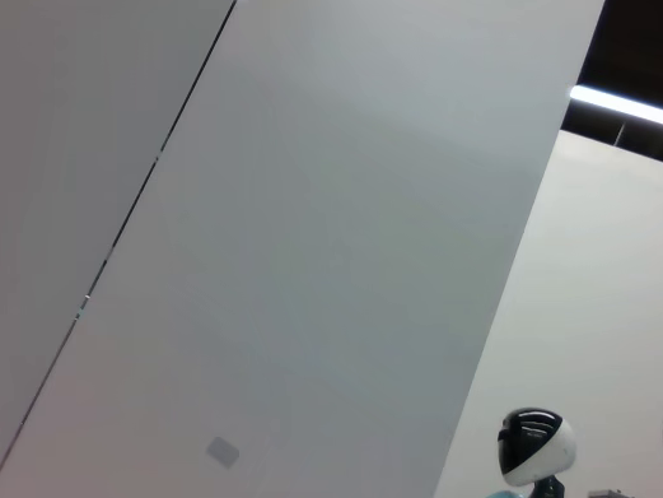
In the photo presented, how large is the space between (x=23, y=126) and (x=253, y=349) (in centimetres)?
31.2

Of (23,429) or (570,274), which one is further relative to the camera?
(570,274)

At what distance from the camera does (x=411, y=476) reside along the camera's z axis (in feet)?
2.456

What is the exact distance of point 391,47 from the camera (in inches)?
35.39

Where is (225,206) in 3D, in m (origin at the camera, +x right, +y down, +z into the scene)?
(-0.115, -0.046, 0.839)

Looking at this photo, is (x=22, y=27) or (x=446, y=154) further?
(x=446, y=154)

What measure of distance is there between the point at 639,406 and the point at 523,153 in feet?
8.342

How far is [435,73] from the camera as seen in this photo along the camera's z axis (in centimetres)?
88.7

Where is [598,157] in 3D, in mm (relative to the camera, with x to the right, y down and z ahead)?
(1159, -398, 3426)

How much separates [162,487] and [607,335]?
2738mm

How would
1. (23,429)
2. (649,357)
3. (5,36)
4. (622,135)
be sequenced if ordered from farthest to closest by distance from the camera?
(622,135)
(649,357)
(23,429)
(5,36)

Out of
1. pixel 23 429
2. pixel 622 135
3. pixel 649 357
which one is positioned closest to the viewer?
pixel 23 429

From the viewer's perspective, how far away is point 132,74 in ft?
2.454

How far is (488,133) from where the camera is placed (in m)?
0.862

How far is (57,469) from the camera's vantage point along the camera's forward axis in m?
0.757

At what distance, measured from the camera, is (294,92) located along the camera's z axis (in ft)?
2.896

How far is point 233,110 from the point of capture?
87.6 centimetres

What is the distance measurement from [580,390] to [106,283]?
2.633m

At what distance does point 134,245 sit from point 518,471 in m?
1.479

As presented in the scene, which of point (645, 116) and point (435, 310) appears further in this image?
point (645, 116)

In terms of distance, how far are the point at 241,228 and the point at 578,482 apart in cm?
255.0

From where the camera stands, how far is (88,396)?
30.62 inches

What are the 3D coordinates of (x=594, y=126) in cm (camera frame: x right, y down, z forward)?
(133.5, -62.1, 400.6)
